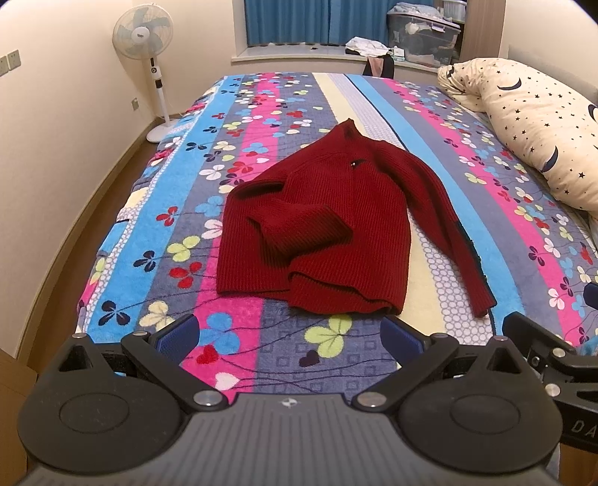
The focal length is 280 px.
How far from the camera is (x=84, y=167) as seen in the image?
4.138ft

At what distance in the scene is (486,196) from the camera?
0.666 m

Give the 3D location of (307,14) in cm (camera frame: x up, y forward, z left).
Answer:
(221.4, 192.1, -15.0)

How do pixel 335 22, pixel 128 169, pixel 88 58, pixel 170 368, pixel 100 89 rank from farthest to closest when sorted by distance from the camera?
pixel 335 22 → pixel 128 169 → pixel 100 89 → pixel 88 58 → pixel 170 368

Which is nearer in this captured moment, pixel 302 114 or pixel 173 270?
pixel 173 270

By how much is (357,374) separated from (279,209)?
318 millimetres

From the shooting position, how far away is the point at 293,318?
42.8 centimetres

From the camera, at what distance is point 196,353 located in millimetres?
389

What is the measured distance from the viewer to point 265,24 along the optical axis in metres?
2.011

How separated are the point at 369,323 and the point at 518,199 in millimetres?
727

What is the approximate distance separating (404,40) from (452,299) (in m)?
2.378

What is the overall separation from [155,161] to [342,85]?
42.06 inches

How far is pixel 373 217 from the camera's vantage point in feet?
1.802

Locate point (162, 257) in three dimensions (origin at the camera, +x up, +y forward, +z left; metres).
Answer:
(-0.016, 0.508, 0.255)

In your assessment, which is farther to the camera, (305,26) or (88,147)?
(305,26)

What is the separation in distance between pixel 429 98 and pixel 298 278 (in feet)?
4.718

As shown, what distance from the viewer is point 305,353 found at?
1.285 feet

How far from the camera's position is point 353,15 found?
190.3 cm

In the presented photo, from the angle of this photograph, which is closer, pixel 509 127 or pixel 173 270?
pixel 173 270

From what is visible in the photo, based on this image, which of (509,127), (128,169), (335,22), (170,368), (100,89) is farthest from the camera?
(335,22)

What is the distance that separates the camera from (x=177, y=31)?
1.483m

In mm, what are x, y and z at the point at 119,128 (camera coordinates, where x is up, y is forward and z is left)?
(857, 1563, 1225)

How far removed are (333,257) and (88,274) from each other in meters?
1.244
